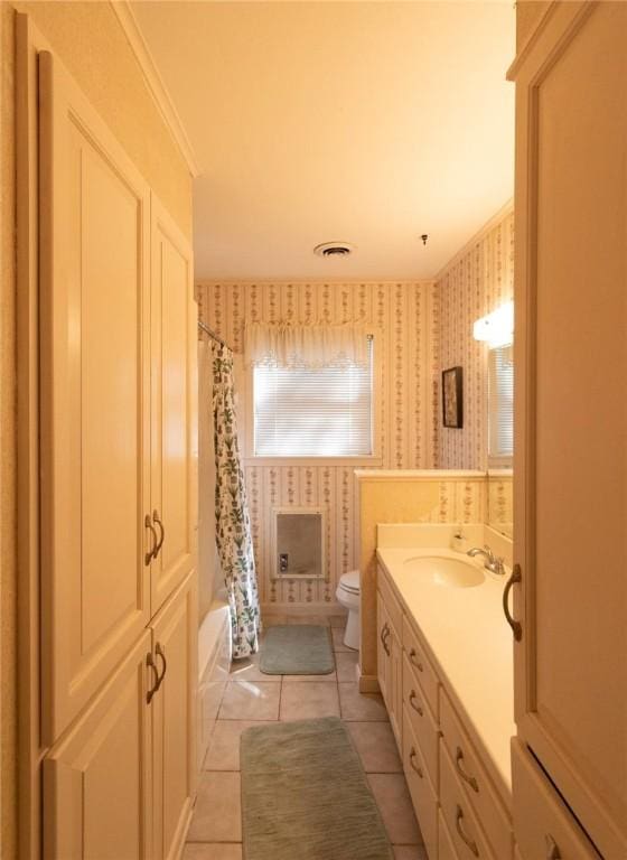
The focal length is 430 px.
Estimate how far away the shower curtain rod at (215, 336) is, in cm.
249.0
